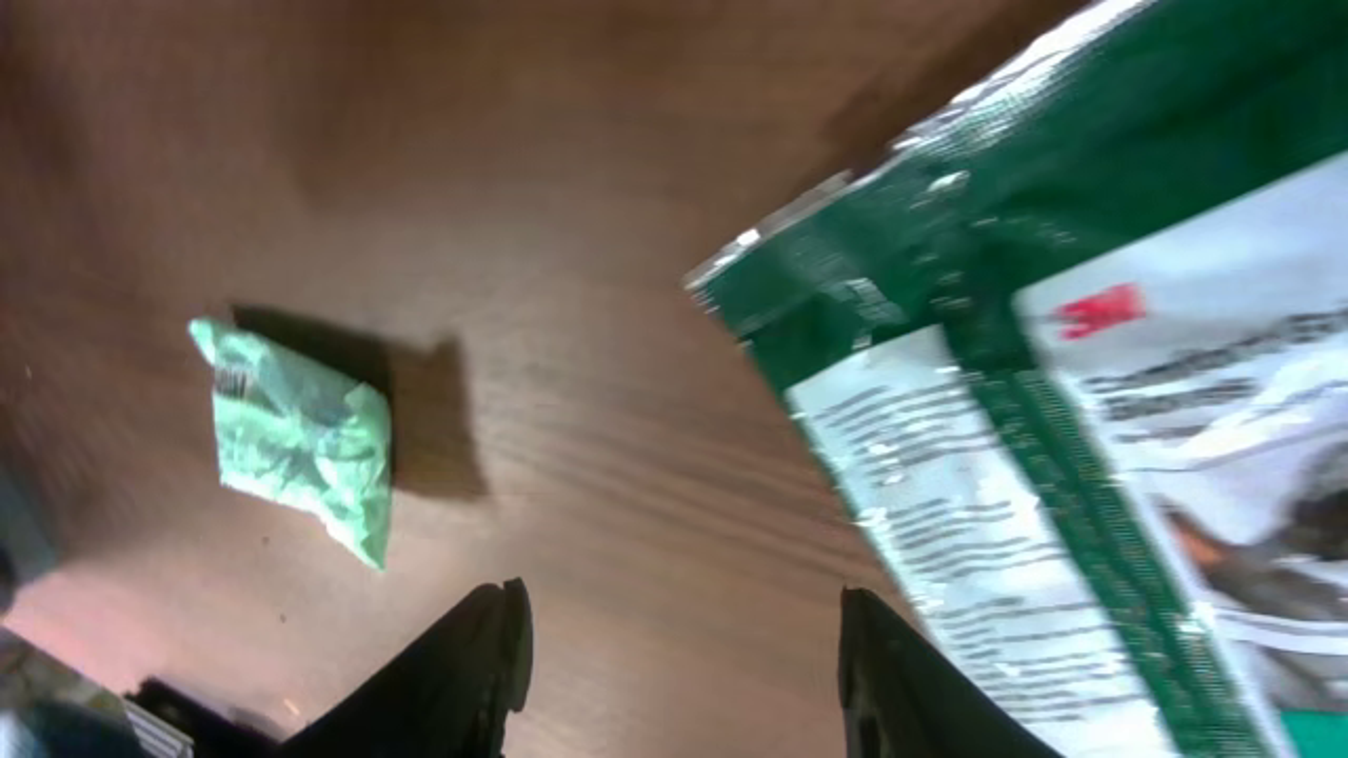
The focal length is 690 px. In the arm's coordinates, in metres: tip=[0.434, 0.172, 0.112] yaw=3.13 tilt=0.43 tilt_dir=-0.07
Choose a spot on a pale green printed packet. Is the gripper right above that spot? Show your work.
Pale green printed packet: at (302, 420)
Where the gripper would land: (837, 359)
Error right in the picture ≈ -0.212 m
Error up in the picture ≈ -0.057 m
Picture right, in the arm's axes = (cos(yaw), sin(yaw)) = (cos(3.13), sin(3.13)) = (-1.000, 0.012)
Picture up, in the arm's axes = (-sin(yaw), cos(yaw)) = (-0.012, -1.000)
Move = error right · picture right + error up · picture up = -0.212 · (-1.000, 0.012) + (-0.057) · (-0.012, -1.000) = (0.213, 0.054) m
New position = tip + move = (0.434, 0.172) + (0.213, 0.054) = (0.647, 0.226) m
Length of the move = √(0.213² + 0.054²) = 0.220 m
Lined up (within 0.02 m)? 0.220 ≥ 0.02, so no
